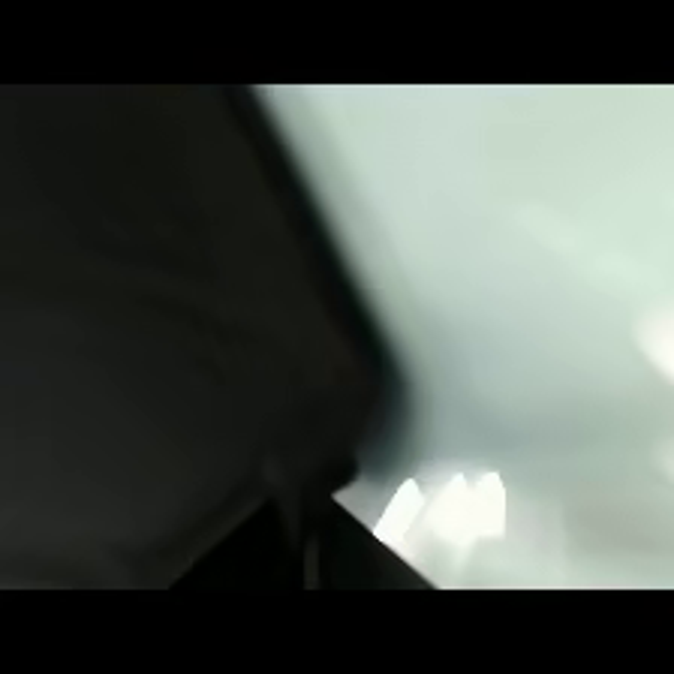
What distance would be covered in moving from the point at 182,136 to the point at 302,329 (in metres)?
0.050

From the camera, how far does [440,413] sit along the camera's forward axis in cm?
15.2

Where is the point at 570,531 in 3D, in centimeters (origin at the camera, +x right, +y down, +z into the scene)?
(6.0, 3.4, 14.8)

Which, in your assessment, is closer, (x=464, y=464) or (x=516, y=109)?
(x=516, y=109)

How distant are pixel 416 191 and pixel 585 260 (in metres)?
0.031

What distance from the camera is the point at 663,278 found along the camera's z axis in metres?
0.109

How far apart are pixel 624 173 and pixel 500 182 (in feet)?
0.061

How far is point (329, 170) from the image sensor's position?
13.4 centimetres

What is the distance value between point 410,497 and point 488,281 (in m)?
0.066

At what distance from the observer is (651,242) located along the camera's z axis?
10.7 centimetres

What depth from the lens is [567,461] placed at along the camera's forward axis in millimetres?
139

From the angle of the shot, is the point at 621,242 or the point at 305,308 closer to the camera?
the point at 621,242

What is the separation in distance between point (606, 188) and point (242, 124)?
0.071 m

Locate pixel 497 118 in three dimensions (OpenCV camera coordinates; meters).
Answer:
(0.032, -0.040, 0.109)

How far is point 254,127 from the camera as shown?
13.9 centimetres

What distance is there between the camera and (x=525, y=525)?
0.508 ft

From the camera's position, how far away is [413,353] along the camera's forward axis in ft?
0.481

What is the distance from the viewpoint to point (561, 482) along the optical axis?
0.143 metres

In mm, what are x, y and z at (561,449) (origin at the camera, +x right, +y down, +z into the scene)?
(54, 15, 138)

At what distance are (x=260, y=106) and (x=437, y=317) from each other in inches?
2.14
